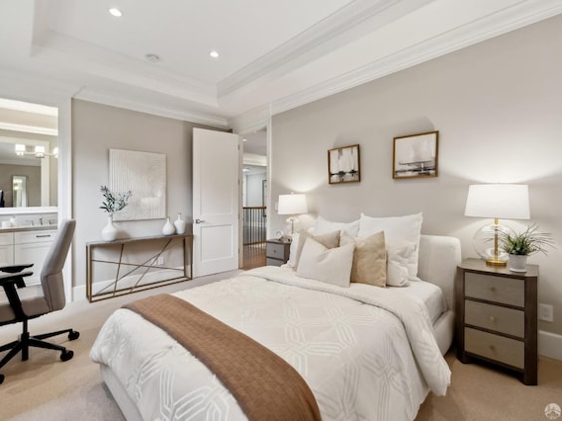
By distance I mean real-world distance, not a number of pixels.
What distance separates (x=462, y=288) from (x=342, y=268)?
910mm

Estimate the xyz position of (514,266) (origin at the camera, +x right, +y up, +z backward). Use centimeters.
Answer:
(163, -39, -192)

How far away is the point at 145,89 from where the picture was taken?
373 cm

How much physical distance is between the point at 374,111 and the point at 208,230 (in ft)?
10.0

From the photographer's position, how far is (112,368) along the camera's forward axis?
1.66 meters

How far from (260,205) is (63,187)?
7.88 m

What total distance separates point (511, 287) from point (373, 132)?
6.28ft

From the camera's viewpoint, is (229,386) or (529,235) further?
(529,235)

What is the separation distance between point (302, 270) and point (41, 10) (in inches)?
122

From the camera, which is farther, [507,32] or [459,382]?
[507,32]

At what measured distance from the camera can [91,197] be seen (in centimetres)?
389

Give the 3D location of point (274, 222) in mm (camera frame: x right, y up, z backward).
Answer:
(-86, -183, -4287)

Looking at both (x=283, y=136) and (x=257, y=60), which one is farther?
(x=283, y=136)

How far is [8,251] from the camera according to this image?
3.82 meters

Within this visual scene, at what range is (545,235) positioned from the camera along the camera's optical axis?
2.07 meters

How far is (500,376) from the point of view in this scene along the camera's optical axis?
190 cm

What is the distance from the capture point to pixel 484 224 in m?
2.34

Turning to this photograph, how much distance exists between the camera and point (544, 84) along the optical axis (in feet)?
6.73

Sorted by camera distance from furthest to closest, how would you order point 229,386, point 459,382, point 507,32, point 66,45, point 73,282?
point 73,282 > point 66,45 > point 507,32 > point 459,382 > point 229,386

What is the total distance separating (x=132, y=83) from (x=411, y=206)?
11.7ft

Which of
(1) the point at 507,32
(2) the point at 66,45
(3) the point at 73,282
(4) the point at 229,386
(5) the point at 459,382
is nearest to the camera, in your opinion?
(4) the point at 229,386

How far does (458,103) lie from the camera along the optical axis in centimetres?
246

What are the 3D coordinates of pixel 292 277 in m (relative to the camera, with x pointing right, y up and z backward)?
(0.10, -0.53, -2.28)
